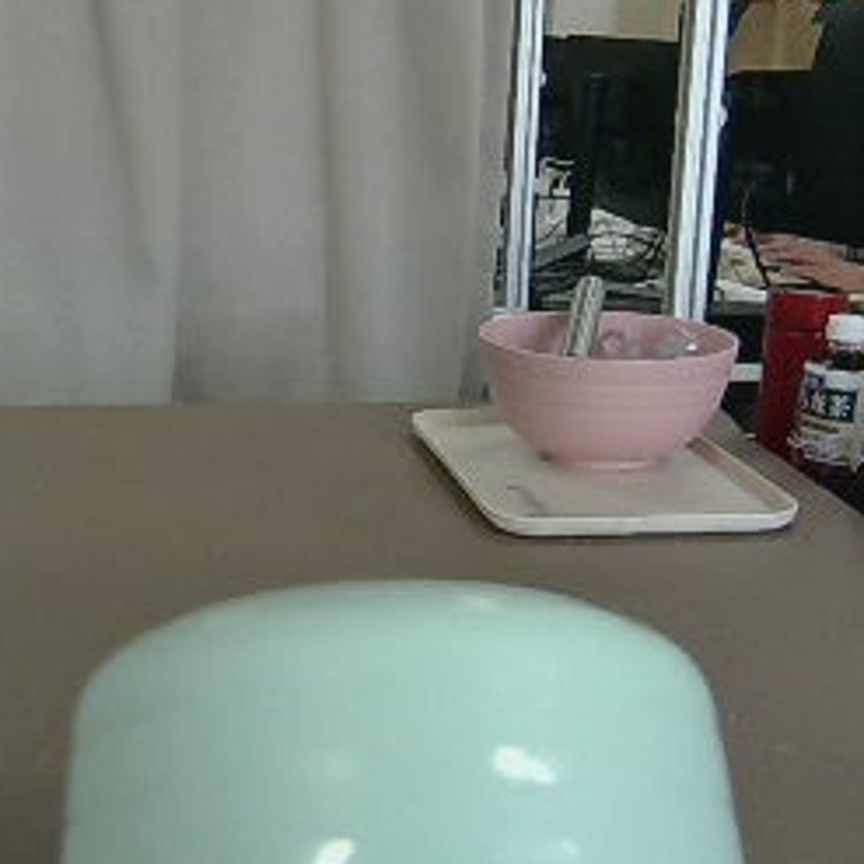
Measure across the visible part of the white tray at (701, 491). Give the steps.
Physical span ≈ 25.1 cm
Edge pixels: (443, 464), (797, 510)
Span in the image = √((797 − 443)² + (510 − 464)²) = 357 px
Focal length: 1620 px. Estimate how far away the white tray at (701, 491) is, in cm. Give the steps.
Distance = focal length × physical span ÷ span in the image = 1620 × 25.1 ÷ 357 = 113.9 cm
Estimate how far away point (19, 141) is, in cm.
193.0
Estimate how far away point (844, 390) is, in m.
1.237
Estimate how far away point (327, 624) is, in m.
0.123
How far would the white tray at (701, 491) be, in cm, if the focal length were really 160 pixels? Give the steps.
Distance = focal length × physical span ÷ span in the image = 160 × 25.1 ÷ 357 = 11.2 cm
